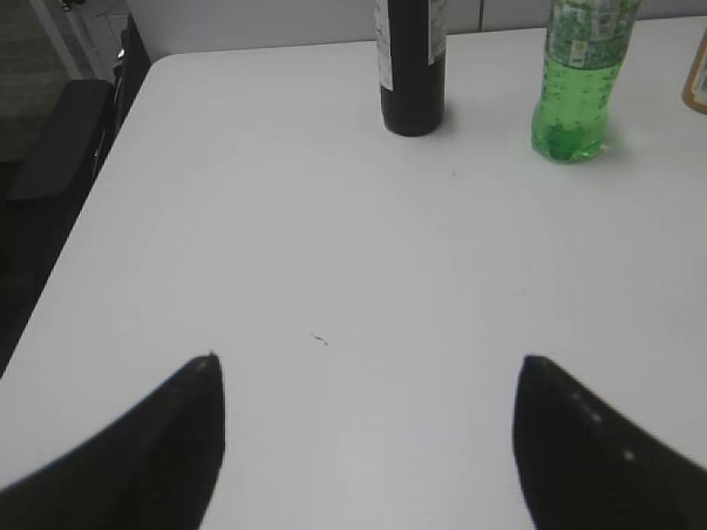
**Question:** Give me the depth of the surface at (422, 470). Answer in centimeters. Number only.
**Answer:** 34.0

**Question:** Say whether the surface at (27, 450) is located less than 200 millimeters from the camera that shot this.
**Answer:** no

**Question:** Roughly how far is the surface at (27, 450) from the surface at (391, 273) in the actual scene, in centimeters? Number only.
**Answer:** 26.5

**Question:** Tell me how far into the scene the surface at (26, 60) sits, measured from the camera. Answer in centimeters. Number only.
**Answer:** 215.6

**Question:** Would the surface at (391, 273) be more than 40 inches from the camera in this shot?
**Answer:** no

